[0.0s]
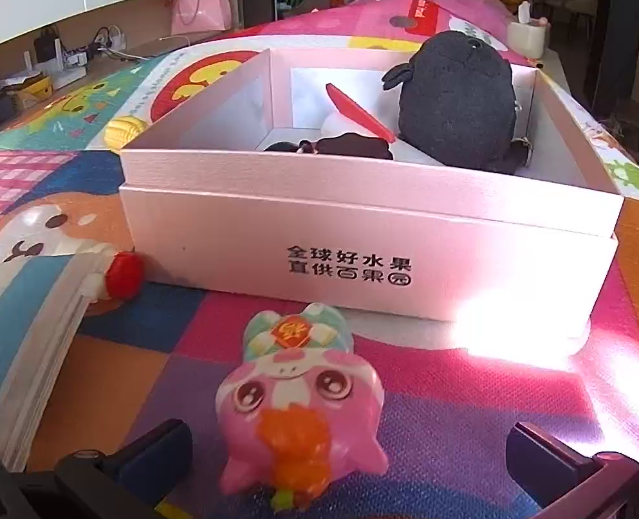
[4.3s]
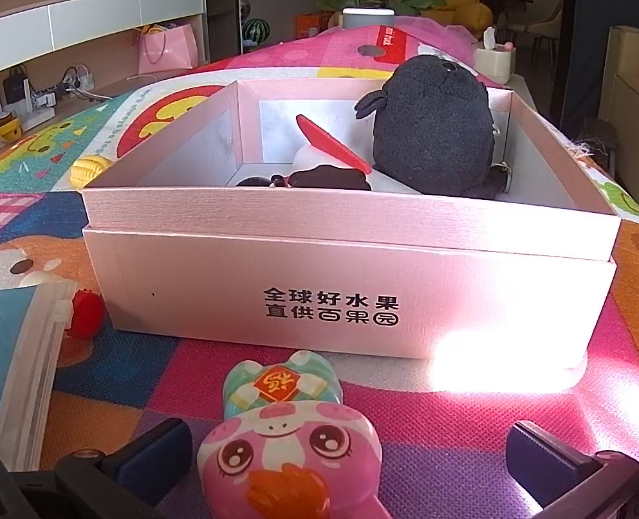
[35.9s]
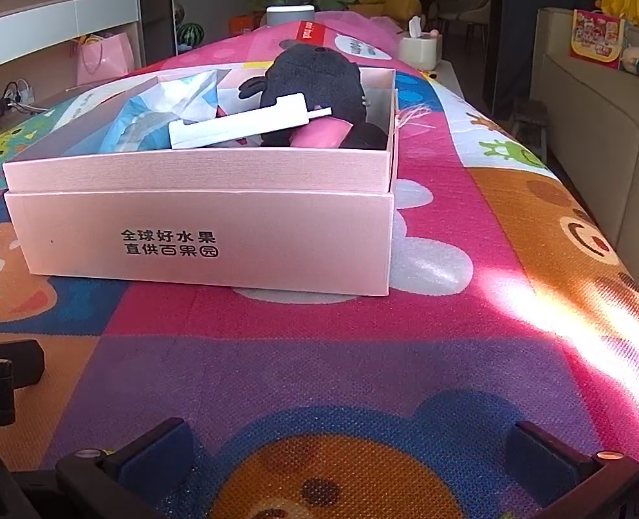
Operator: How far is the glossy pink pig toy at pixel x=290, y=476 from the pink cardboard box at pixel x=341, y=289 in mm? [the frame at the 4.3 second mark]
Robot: About 76 mm.
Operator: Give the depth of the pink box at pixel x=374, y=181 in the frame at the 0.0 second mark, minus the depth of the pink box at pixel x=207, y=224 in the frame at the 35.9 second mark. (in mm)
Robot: -42 mm.
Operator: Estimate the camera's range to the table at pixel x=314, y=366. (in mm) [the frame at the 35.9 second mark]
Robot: About 179 mm.
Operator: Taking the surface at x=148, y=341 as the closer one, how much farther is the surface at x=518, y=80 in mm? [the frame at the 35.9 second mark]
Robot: About 1921 mm.
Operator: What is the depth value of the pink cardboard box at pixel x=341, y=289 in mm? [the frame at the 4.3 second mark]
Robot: About 166 mm.
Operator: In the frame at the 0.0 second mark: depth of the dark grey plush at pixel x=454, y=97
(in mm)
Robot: About 253 mm.
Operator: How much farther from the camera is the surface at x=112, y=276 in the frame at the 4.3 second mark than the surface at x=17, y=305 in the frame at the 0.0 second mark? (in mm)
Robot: 34 mm.
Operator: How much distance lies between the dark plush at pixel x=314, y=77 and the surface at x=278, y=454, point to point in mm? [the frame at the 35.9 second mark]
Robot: About 233 mm.
